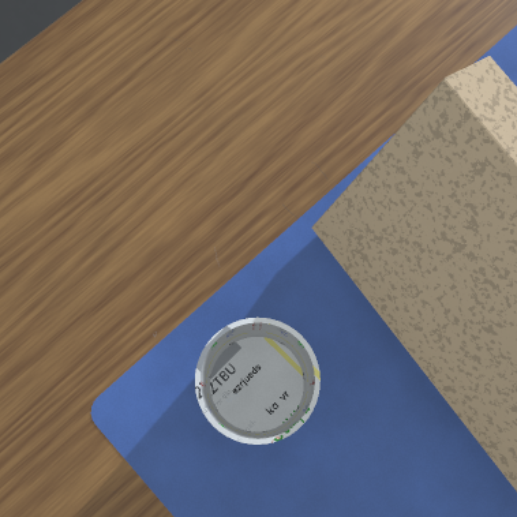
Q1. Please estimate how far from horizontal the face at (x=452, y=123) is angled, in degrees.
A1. About 63 degrees

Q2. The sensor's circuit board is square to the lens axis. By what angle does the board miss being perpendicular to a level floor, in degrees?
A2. About 78 degrees

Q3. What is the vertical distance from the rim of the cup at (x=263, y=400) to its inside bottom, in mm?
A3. About 51 millimetres

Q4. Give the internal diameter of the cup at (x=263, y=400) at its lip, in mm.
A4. About 49 millimetres

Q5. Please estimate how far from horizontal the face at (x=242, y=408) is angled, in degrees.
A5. About 0 degrees

